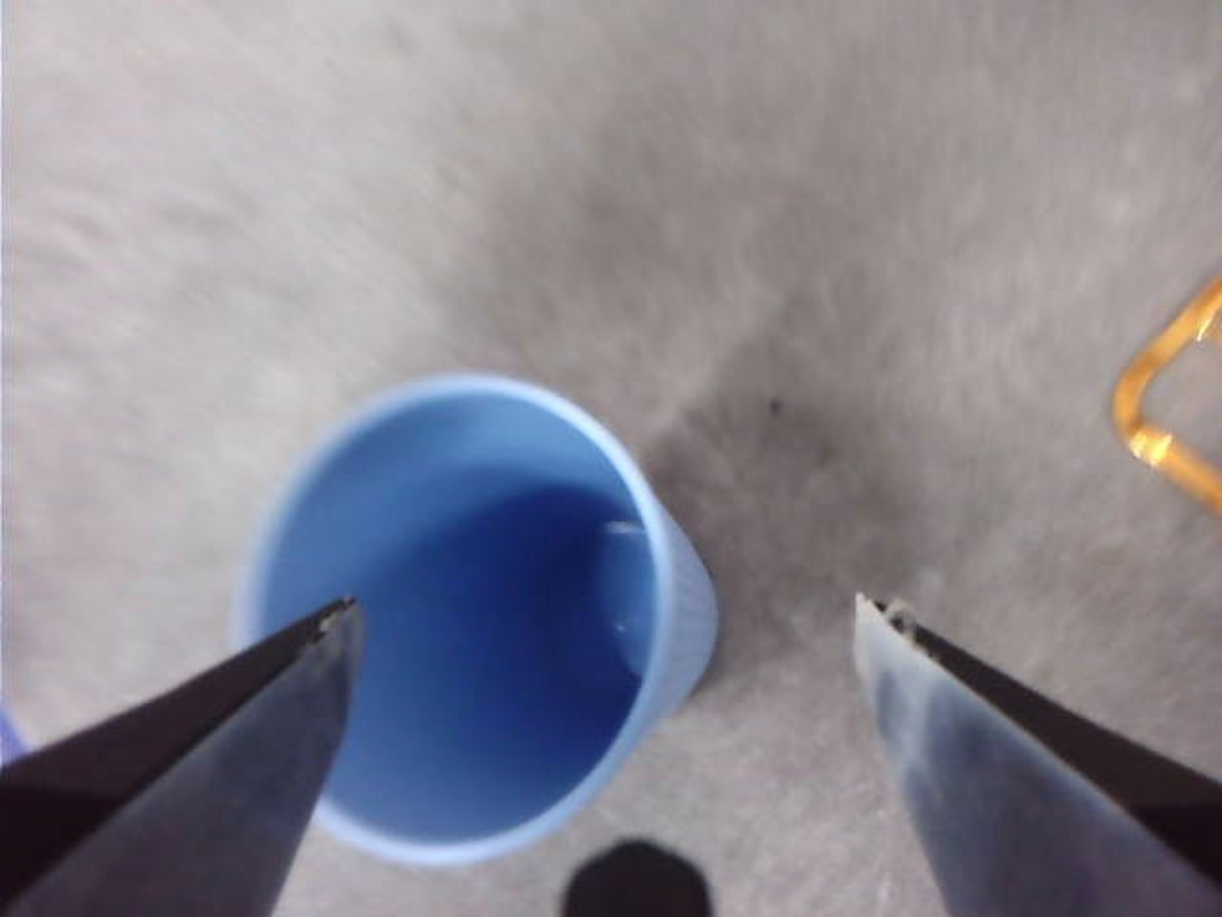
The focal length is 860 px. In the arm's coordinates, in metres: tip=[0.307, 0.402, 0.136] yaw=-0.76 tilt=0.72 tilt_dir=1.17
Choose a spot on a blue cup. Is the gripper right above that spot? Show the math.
Blue cup: pixel (531, 591)
Where the gripper would land: (657, 633)
Gap right in the image ≈ -0.058 m
Gap up in the image ≈ 0.019 m
Image right, in the arm's axes = (cos(yaw), sin(yaw)) = (cos(-0.76), sin(-0.76)) = (0.725, -0.689)
Image up, in the arm's axes = (-sin(yaw), cos(yaw)) = (0.689, 0.725)
Move = gap right × image right + gap up × image up = -0.058 × (0.725, -0.689) + 0.019 × (0.689, 0.725) = (-0.029, 0.054) m
New position = tip + move = (0.307, 0.402) + (-0.029, 0.054) = (0.278, 0.456) m
Distance to move = √((-0.029)² + 0.054²) = 0.061 m
Lined up (within 0.02 m)? 0.061 ≥ 0.02, so no
